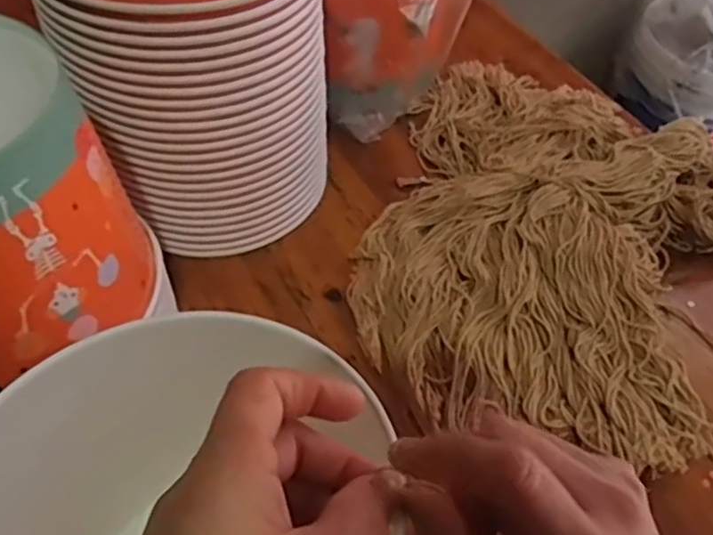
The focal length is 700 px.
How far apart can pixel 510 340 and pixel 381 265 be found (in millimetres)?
102

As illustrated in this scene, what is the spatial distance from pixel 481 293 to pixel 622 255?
0.316ft

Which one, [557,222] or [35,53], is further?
[557,222]

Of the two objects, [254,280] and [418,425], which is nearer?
[418,425]

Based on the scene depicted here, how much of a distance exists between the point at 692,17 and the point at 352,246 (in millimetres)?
1037

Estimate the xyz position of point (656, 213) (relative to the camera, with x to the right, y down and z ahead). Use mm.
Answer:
(224, -41, 506)

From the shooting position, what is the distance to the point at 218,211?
47.7cm

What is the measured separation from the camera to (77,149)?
331 mm

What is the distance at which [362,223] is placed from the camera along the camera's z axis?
0.525 meters

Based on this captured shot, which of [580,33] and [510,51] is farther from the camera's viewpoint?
[580,33]

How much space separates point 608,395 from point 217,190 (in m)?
0.275

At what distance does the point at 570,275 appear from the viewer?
44.2 cm

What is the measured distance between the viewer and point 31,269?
1.045 feet

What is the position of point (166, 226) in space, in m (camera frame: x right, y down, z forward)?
(-0.128, -0.028, 0.486)

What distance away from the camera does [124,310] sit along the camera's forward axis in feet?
1.248

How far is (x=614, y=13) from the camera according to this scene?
138.4cm

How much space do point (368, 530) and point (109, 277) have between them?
8.19 inches

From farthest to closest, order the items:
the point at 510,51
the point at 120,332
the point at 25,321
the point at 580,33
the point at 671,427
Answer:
1. the point at 580,33
2. the point at 510,51
3. the point at 671,427
4. the point at 25,321
5. the point at 120,332

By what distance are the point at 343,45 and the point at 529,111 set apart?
0.160m

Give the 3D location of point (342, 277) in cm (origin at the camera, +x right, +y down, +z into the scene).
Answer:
(-0.9, 0.7, 49.1)

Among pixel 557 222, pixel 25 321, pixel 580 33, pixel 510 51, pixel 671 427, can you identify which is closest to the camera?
pixel 25 321

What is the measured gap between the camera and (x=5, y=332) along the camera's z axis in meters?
0.329

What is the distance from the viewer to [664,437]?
1.251 ft
